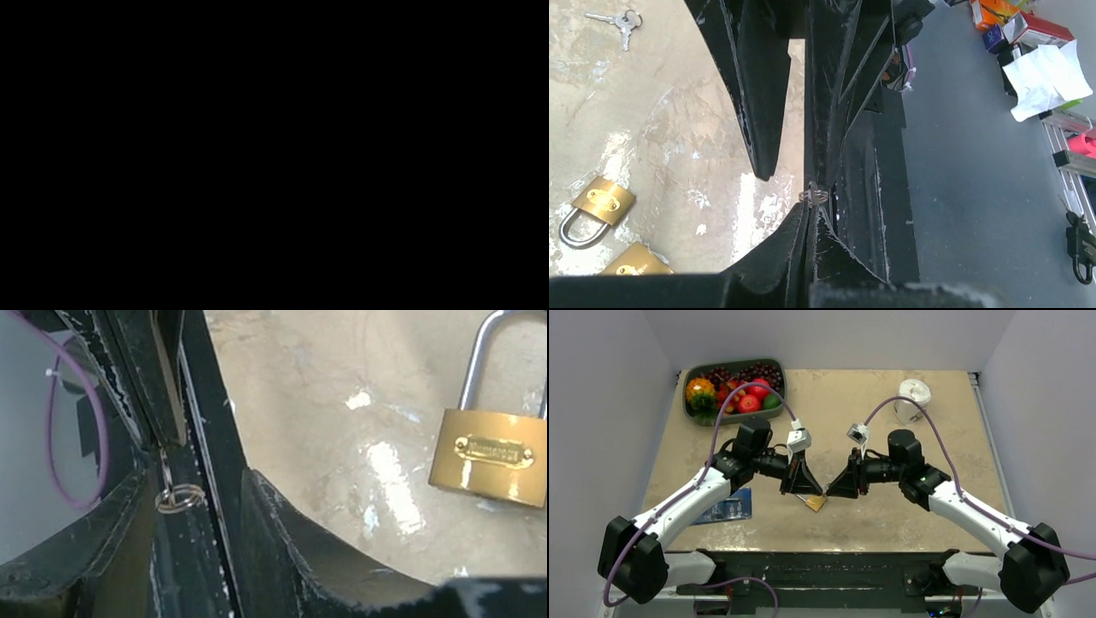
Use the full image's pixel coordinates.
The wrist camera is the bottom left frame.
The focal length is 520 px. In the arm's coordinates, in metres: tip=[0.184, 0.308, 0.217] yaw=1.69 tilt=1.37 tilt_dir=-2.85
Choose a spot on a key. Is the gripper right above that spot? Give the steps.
Key: at (178, 496)
Going straight down, the gripper lands at: (420, 564)
Gap right in the image ≈ -0.013 m
Gap up in the image ≈ -0.001 m
Image right, in the arm's axes = (cos(yaw), sin(yaw)) = (cos(1.69), sin(1.69)) = (-0.119, 0.993)
Image up, in the arm's axes = (-sin(yaw), cos(yaw)) = (-0.993, -0.119)
Move = gap right × image right + gap up × image up = -0.013 × (-0.119, 0.993) + (-0.001) × (-0.993, -0.119) = (0.003, -0.013) m
New position = tip + move = (0.184, 0.308) + (0.003, -0.013) = (0.187, 0.295) m
Length of the move = √(0.003² + (-0.013)²) = 0.013 m
Lined up (within 0.02 m)? 0.013 < 0.02, so yes
